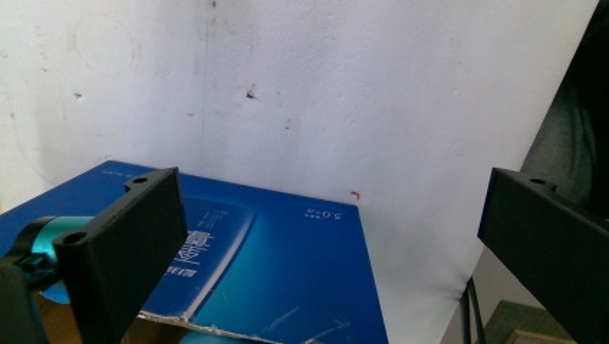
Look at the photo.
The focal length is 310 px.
**Question:** From the camera, how far is the spot at pixel 336,265? [m] Round it. Digits only.
**Answer:** 0.22

**Question:** The spot at pixel 336,69 vs the spot at pixel 0,207, which is nearer the lens?
**Answer:** spot at pixel 336,69

**Question:** What is the depth value of the spot at pixel 65,17? [m] Round it. Digits only.
**Answer:** 0.25

**Question:** Find the distance between the spot at pixel 296,17 and the camera. [m] Round it. Digits only.
**Answer:** 0.25

